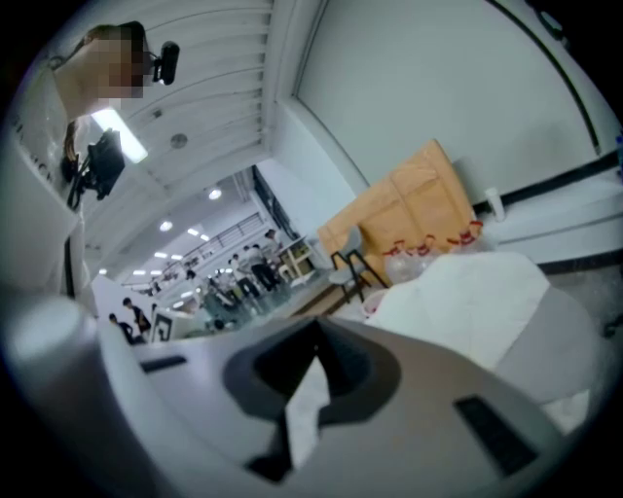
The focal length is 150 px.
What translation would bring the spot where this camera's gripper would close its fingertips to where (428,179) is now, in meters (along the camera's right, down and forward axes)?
(0.671, -0.429, 0.580)

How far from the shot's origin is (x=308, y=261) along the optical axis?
344.2 centimetres

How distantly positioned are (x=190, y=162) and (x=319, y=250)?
2.567m

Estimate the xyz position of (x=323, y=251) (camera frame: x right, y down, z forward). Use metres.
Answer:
(0.156, 0.133, 2.560)

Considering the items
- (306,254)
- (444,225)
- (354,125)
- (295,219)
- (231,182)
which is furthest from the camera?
(231,182)

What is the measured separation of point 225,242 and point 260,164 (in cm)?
337.4

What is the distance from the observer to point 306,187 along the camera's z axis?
2.043m

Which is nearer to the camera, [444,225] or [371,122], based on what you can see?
[444,225]

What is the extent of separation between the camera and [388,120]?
83.3cm

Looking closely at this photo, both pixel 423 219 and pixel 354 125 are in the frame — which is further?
pixel 354 125

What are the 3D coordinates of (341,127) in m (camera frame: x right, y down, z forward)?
(0.261, -1.151, 1.218)

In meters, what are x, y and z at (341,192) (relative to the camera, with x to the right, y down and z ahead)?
(0.277, -0.544, 1.476)

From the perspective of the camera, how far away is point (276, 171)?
261.3cm

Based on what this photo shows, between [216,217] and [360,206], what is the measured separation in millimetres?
6034

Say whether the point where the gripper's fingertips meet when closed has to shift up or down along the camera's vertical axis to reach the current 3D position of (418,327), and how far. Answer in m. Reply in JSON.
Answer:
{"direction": "down", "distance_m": 0.256}

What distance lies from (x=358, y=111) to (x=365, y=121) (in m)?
0.110

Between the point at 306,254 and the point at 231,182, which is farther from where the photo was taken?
the point at 231,182

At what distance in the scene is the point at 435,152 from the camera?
0.572 meters

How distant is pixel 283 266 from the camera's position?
12.468 feet

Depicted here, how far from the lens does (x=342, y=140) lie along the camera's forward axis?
1311 mm

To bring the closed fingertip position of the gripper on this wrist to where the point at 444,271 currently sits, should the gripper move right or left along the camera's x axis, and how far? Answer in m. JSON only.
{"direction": "right", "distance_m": 0.433}

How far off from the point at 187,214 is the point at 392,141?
6.952m

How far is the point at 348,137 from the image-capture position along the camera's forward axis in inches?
48.33

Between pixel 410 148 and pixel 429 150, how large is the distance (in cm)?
32.2

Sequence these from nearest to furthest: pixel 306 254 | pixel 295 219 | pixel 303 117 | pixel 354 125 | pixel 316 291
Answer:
1. pixel 354 125
2. pixel 303 117
3. pixel 316 291
4. pixel 306 254
5. pixel 295 219

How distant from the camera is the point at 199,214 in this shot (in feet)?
16.472

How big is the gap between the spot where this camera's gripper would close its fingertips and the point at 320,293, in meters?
1.937
